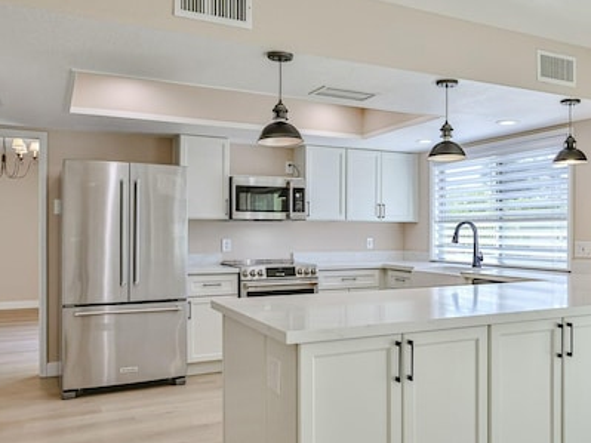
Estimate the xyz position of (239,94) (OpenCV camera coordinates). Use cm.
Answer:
(-48, -112, 506)

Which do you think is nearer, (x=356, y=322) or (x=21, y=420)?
(x=356, y=322)

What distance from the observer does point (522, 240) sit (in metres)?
4.87

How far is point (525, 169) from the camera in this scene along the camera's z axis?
4.86 m

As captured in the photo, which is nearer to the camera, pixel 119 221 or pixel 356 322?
pixel 356 322

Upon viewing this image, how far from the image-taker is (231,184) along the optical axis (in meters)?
5.29

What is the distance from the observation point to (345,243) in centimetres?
627

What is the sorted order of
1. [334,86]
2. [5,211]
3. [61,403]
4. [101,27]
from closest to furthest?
[101,27]
[334,86]
[61,403]
[5,211]

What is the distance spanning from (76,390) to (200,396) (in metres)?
0.96

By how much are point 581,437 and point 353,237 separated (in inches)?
157

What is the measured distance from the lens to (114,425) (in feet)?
12.6

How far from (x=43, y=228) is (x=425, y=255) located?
3.77 meters

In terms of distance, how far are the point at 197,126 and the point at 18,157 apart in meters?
5.37

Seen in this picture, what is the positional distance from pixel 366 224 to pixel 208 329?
2277mm

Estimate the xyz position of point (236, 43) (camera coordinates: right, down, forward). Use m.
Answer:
(-0.27, -0.85, 2.74)

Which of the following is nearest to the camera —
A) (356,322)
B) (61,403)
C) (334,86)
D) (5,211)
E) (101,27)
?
(356,322)

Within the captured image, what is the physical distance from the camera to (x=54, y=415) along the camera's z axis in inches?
162

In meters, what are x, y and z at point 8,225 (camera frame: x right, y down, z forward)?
(-4.40, 0.08, 9.23)

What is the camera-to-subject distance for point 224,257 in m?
5.68

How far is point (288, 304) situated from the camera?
2585mm

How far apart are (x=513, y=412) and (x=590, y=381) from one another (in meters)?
0.49

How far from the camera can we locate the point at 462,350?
7.32ft

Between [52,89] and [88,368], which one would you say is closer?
[52,89]
